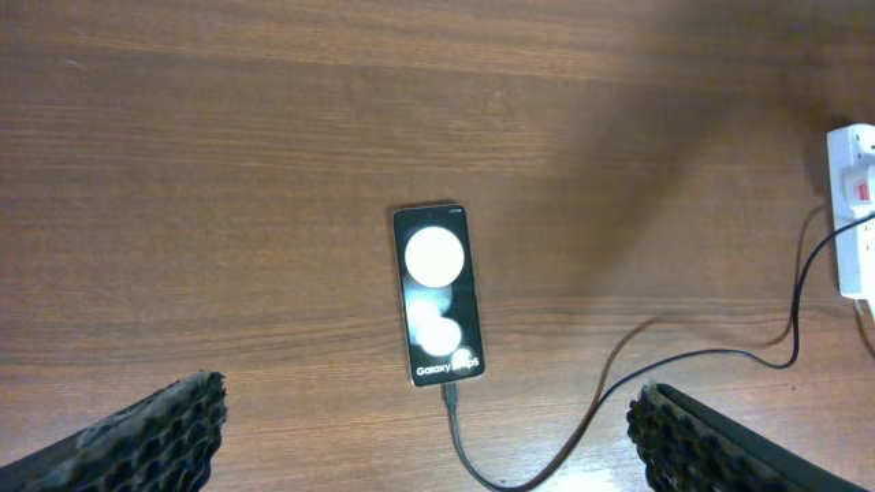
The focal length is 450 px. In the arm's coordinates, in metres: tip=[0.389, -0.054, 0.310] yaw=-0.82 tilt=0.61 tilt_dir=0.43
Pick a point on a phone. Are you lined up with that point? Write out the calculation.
Phone: pixel (435, 268)
Spot straight below the gripper: (362, 322)
Error right in the picture ≈ 0.066 m
Error up in the picture ≈ 0.050 m
Picture right, in the arm's axes = (cos(yaw), sin(yaw)) = (cos(-0.82), sin(-0.82)) = (0.682, -0.731)
Picture up, in the arm's axes = (-sin(yaw), cos(yaw)) = (0.731, 0.682)
Move = error right × picture right + error up × picture up = 0.066 × (0.682, -0.731) + 0.050 × (0.731, 0.682) = (0.082, -0.014) m
Target = tip + move = (0.389, -0.054) + (0.082, -0.014) = (0.471, -0.068) m
Length of the move = √(0.082² + (-0.014)²) = 0.083 m
Lined up (within 0.02 m)? 0.083 ≥ 0.02, so no
